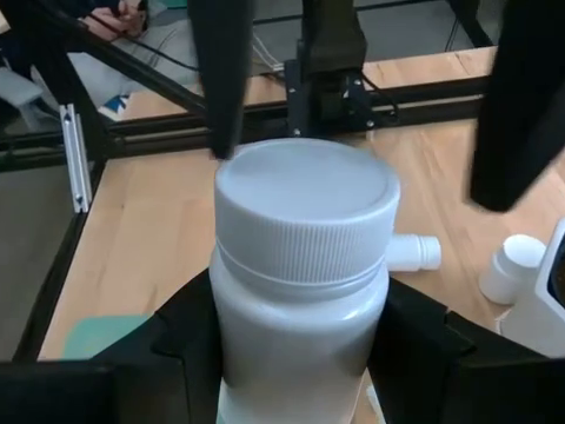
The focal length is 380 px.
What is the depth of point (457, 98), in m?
0.580
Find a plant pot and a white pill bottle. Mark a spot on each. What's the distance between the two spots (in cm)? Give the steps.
Plant pot: pixel (539, 324), depth ~ 26.2 cm
White pill bottle: pixel (306, 193), depth ~ 7.1 cm
Gap in the image plane ~ 20.3 cm
Depth gap = 26.2 - 7.1 = 19.1 cm
Distance = sqrt(gap in the image plane**2 + depth gap**2) = sqrt(20.3**2 + 19.1**2) = 27.9 cm
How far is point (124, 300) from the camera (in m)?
0.447
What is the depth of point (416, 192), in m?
0.489
